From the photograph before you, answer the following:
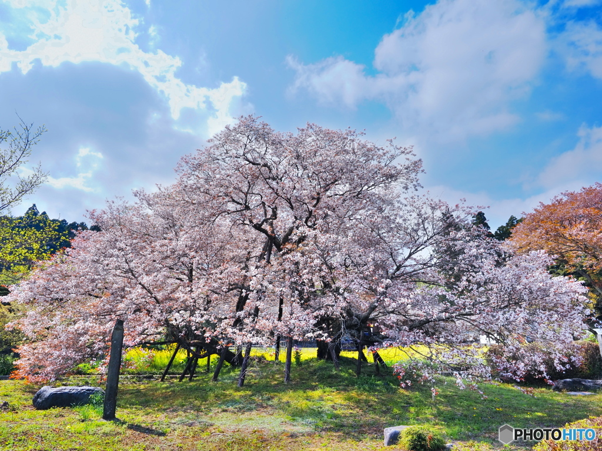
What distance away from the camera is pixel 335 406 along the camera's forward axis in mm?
9547

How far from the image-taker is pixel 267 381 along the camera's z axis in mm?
12703

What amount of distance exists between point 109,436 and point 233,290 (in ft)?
24.3

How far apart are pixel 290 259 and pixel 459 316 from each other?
18.8 feet

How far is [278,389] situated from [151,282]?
6090mm

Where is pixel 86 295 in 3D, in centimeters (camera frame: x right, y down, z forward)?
(-904, 296, 1373)

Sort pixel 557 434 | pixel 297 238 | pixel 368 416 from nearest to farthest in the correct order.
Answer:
pixel 557 434 < pixel 368 416 < pixel 297 238

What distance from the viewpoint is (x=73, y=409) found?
27.1 ft

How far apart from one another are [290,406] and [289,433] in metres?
2.36

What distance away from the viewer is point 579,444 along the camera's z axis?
4.20 meters

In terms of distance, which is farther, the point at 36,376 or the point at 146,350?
the point at 146,350

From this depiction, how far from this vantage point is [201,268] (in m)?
13.8

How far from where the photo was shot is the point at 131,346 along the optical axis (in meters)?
11.5

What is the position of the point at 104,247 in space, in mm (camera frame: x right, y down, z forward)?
(-9230, 1038, 15312)

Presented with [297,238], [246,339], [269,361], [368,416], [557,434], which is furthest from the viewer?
[269,361]

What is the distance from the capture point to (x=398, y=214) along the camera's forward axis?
12.9m

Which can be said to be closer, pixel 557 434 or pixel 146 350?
pixel 557 434

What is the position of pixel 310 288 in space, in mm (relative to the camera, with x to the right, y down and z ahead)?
(375, 2445, 12586)

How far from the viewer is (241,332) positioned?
10.8 meters

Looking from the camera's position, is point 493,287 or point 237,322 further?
point 237,322

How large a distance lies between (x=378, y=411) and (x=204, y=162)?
459 inches

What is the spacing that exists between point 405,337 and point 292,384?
191 inches

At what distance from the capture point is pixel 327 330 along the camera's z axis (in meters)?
13.5
